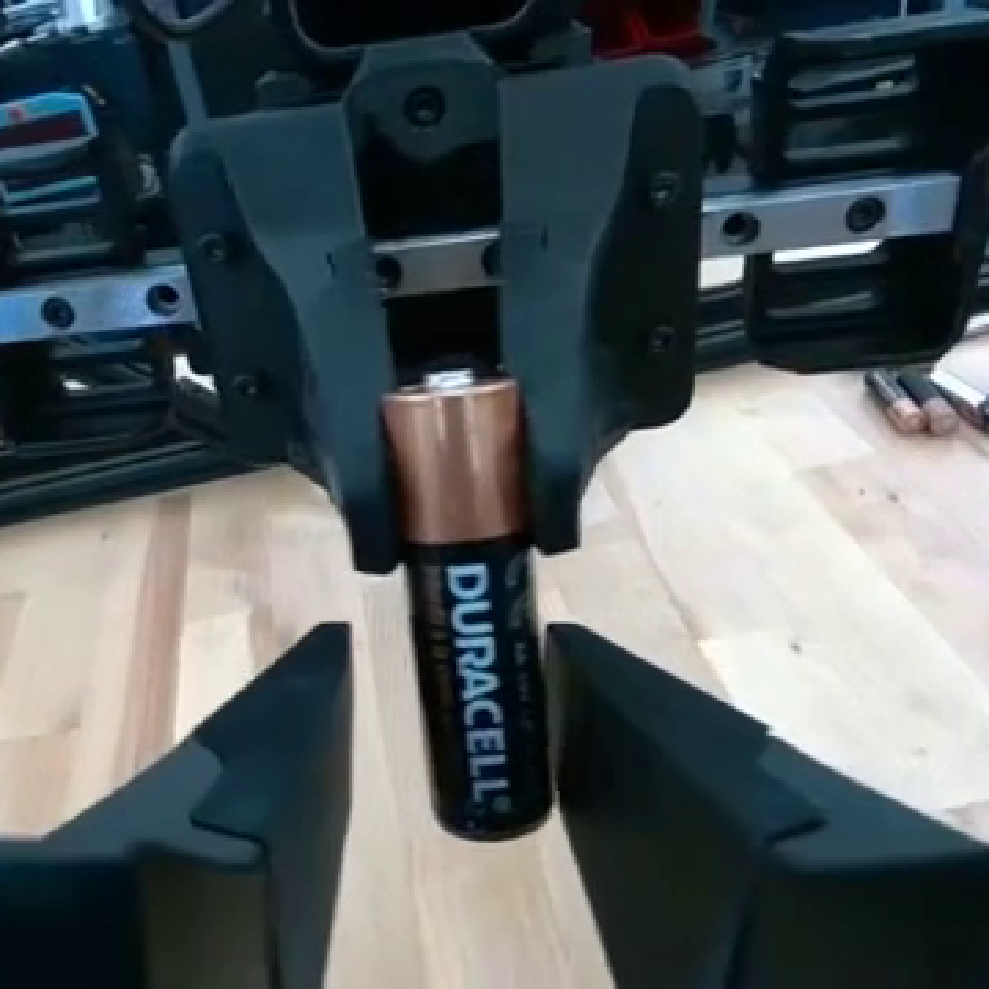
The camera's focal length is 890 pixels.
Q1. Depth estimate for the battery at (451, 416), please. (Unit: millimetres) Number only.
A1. 90

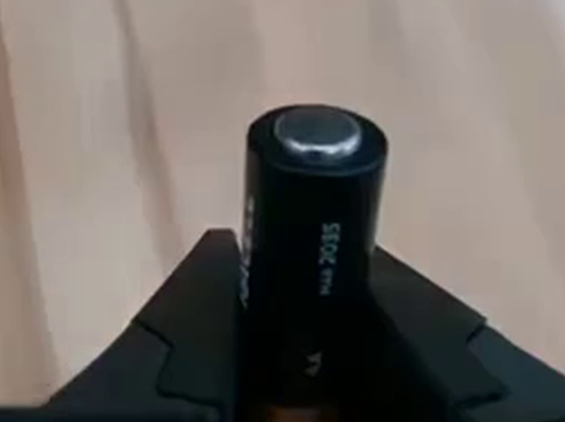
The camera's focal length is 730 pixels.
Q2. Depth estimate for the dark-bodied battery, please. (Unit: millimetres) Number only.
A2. 77

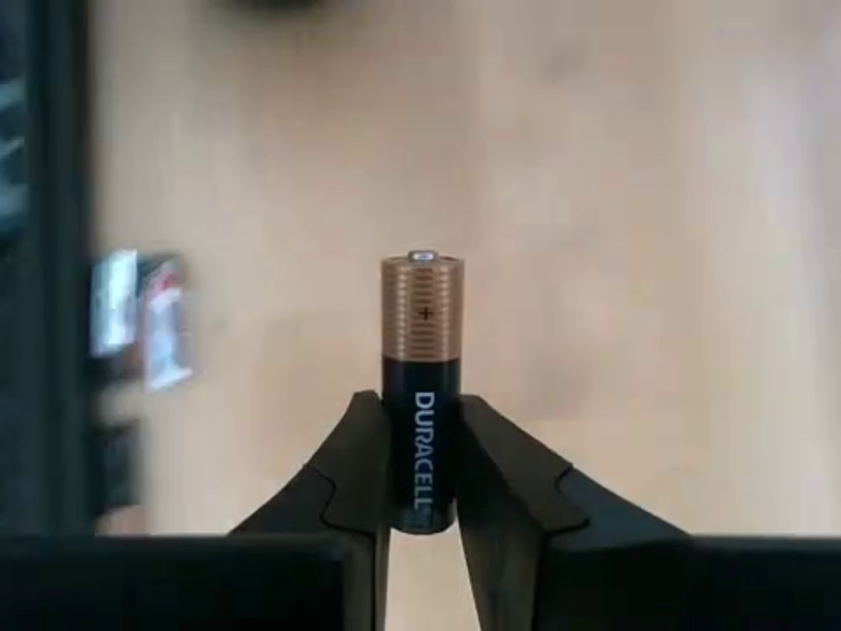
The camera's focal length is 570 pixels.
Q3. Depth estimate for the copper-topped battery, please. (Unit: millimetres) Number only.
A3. 82

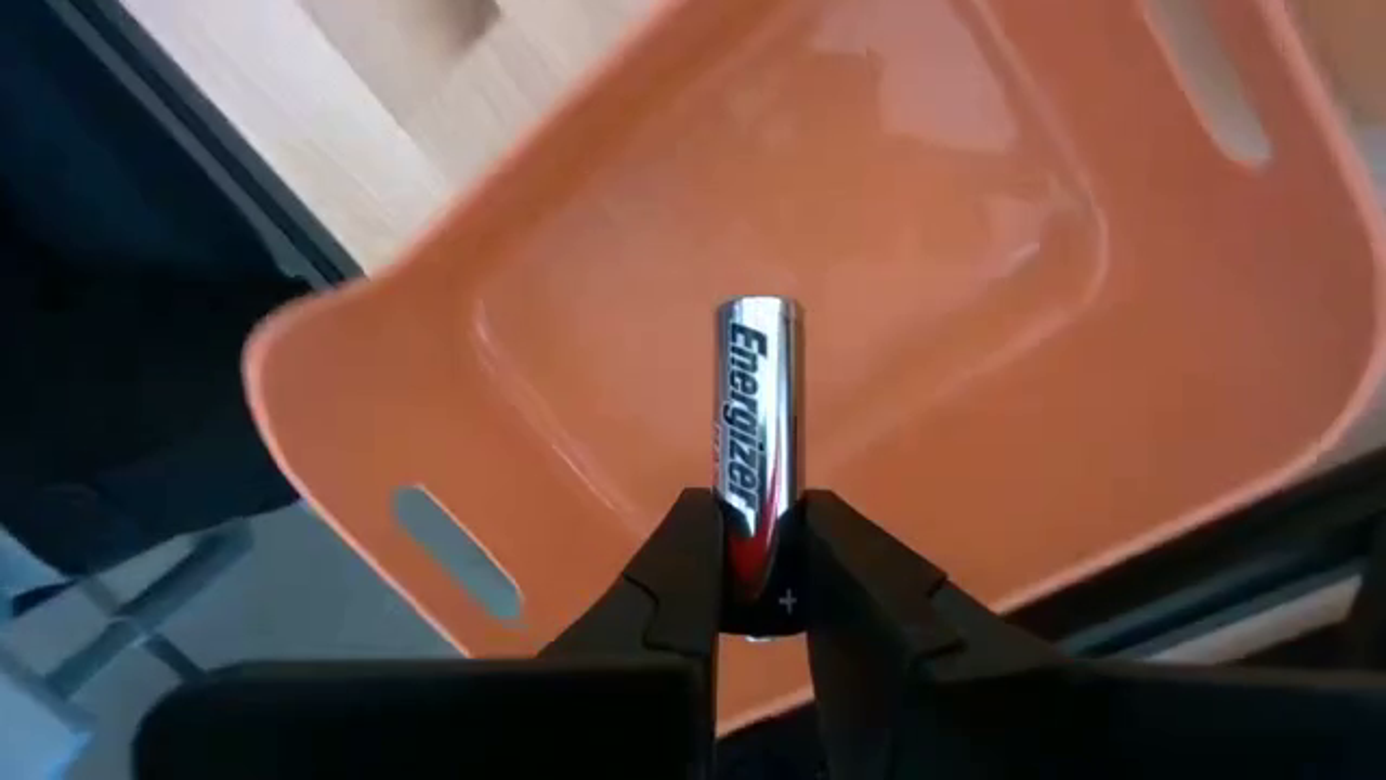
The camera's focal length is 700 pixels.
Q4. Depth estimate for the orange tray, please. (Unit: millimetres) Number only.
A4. 185

